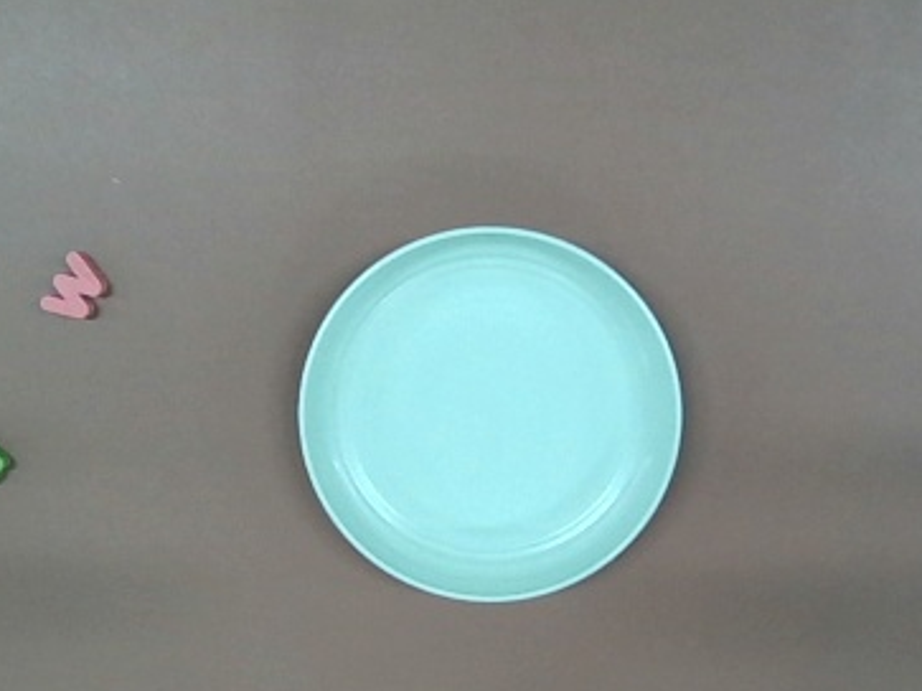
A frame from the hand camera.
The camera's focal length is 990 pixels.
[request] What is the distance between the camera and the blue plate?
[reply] around 52.6 centimeters
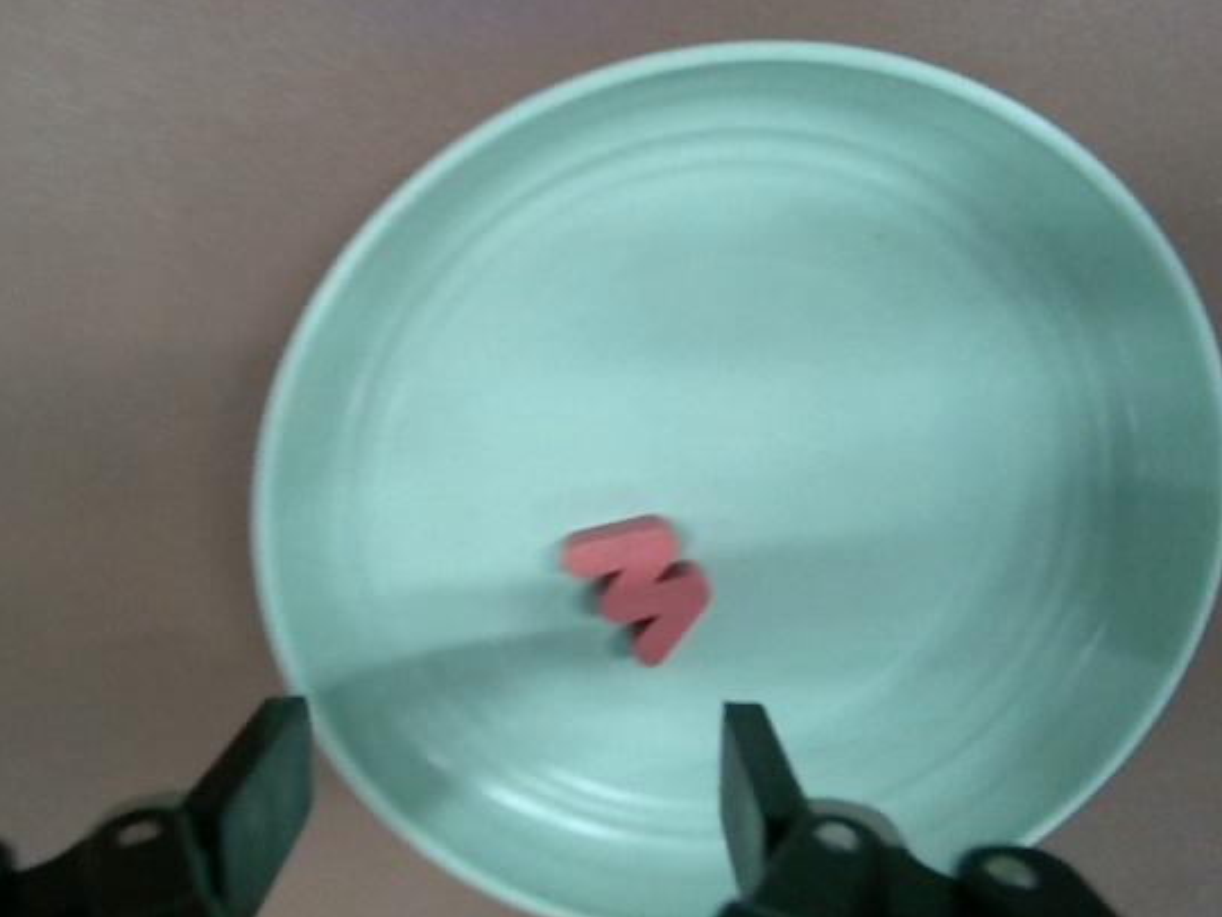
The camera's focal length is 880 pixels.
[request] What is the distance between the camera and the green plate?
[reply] around 18.5 centimeters
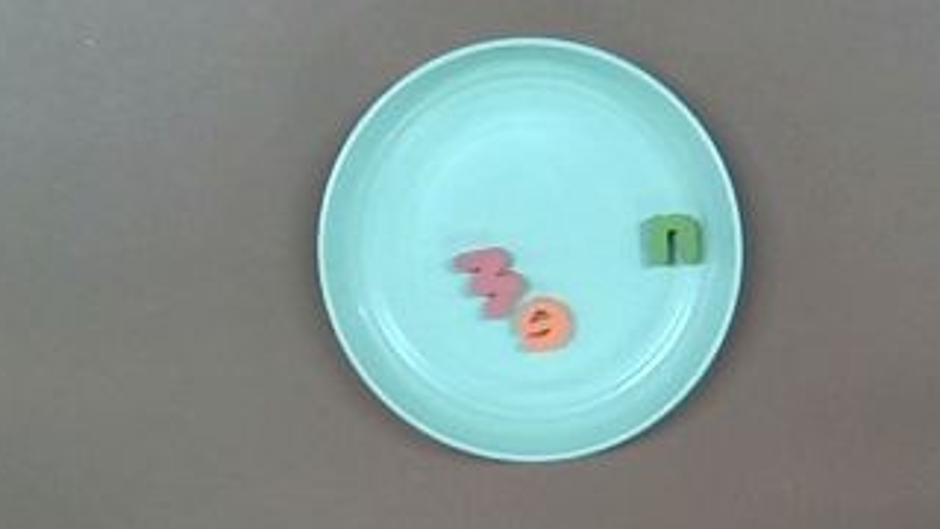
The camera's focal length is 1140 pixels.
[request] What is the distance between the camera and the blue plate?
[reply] around 54.0 centimeters
